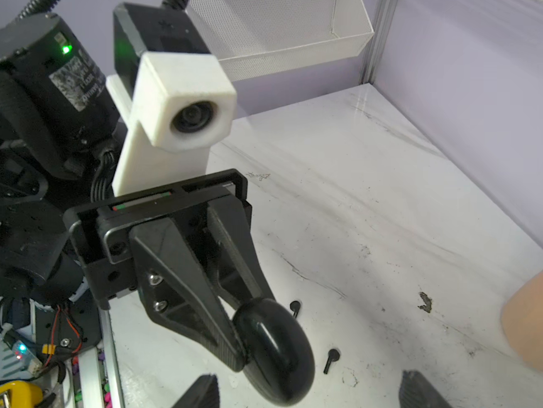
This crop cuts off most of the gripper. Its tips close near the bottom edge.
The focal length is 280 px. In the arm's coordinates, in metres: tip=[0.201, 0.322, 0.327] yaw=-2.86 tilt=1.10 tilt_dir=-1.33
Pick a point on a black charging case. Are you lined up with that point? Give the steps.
Black charging case: at (279, 361)
Where the gripper would land if it went straight down: (297, 399)
Gap right in the image: about -0.009 m
Gap up in the image: about 0.013 m
Image right, in the arm's axes = (cos(yaw), sin(yaw)) = (cos(-2.86), sin(-2.86)) = (-0.961, -0.278)
Image up, in the arm's axes = (-sin(yaw), cos(yaw)) = (0.278, -0.961)
Move = gap right * image right + gap up * image up = -0.009 * (-0.961, -0.278) + 0.013 * (0.278, -0.961) = (0.012, -0.010) m
Target = tip + move = (0.201, 0.322) + (0.012, -0.010) = (0.213, 0.312) m
Length of the move = sqrt(0.012^2 + (-0.010)^2) = 0.016 m
Lined up (within 0.02 m)? 0.016 < 0.02, so yes
